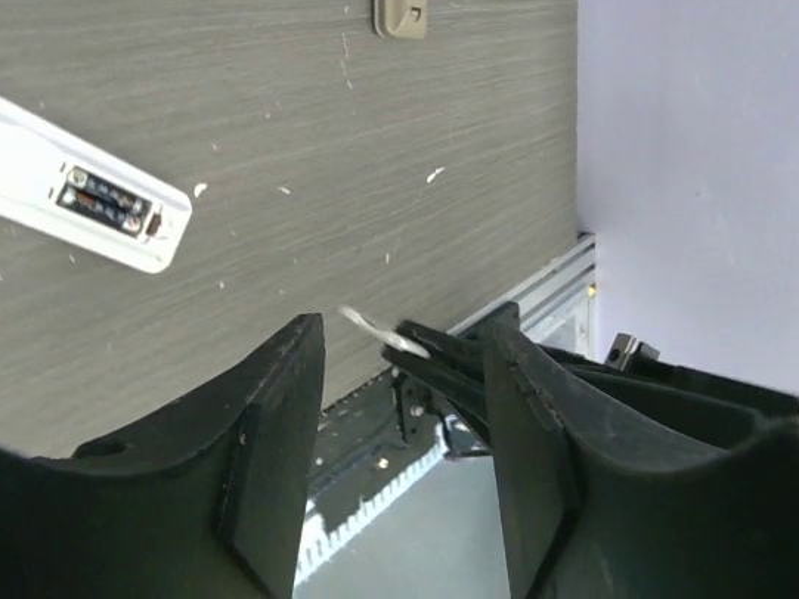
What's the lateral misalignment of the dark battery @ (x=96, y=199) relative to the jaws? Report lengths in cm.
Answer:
15.4 cm left
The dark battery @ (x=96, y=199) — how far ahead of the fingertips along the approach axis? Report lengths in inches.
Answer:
~5.6 in
